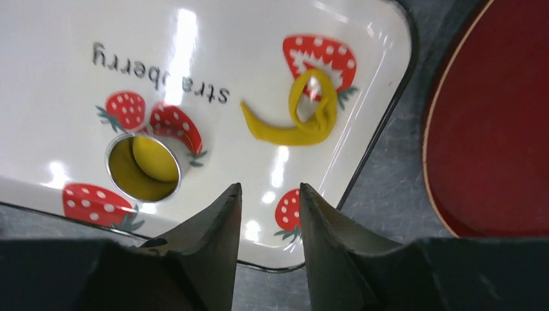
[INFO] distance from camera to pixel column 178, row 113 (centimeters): 23.1
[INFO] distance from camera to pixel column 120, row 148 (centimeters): 22.4
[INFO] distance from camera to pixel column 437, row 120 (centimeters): 22.9
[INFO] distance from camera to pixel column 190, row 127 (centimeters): 23.6
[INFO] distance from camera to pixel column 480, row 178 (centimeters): 25.2
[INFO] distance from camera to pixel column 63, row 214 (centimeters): 26.6
